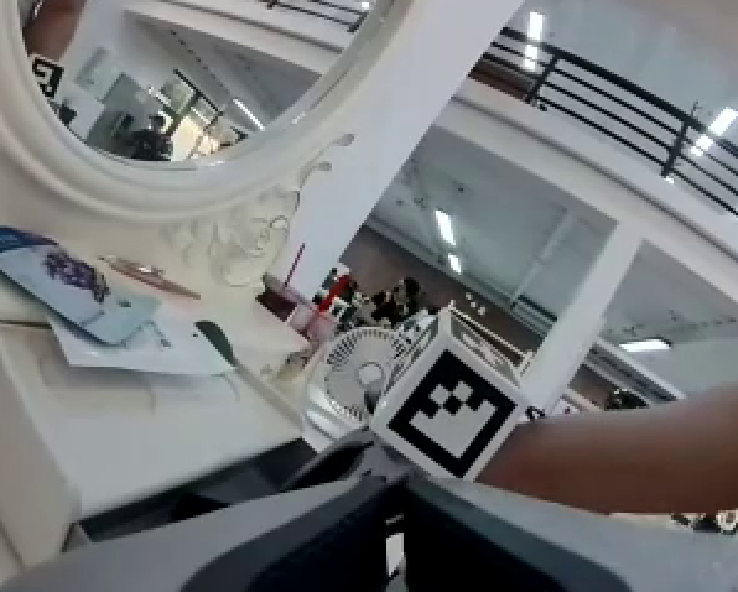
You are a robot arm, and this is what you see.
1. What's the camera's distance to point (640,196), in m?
Roughly 2.302 m
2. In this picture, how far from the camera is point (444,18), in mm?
Roughly 595 mm
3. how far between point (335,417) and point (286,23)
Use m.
Roughly 4.067 m
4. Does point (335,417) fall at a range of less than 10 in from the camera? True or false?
False
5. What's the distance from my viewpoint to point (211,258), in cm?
Roughly 50.0 cm
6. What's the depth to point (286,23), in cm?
Roughly 327.0 cm
